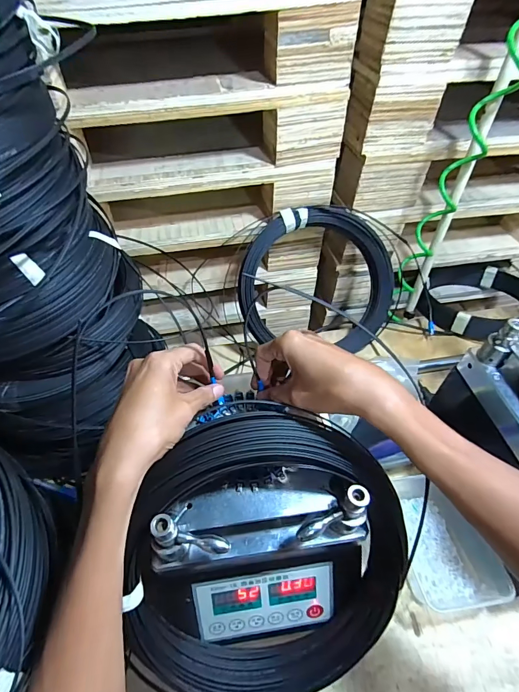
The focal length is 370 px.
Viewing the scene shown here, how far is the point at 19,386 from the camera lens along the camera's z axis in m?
0.489

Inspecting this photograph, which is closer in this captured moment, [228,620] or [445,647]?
[228,620]

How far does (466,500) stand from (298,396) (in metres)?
0.152

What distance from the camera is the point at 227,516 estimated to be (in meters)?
0.335

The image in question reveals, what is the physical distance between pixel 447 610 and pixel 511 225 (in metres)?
0.845

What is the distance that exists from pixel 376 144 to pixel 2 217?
614 millimetres

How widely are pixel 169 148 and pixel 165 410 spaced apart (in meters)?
0.628

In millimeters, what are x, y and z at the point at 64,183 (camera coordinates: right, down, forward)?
(-239, -196, 443)

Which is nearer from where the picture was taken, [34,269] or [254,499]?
[254,499]

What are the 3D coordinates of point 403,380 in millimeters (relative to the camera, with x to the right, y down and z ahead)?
(233, 60, 622)

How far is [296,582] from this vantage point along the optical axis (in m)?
0.399

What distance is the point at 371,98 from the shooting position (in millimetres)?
650

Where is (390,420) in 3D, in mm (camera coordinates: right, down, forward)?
(103, 60, 300)

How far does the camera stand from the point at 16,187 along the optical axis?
1.293ft

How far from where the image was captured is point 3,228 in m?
0.392

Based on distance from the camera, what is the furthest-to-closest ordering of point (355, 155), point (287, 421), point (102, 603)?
1. point (355, 155)
2. point (287, 421)
3. point (102, 603)

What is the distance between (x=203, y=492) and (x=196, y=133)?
0.681 meters

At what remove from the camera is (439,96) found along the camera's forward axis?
0.662 metres

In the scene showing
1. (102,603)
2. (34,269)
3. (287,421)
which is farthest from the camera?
(34,269)

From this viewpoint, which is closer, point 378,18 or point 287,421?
point 287,421

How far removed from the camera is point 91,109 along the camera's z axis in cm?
56.6

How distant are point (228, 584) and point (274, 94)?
69.2 centimetres

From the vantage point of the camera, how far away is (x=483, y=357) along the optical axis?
0.517m
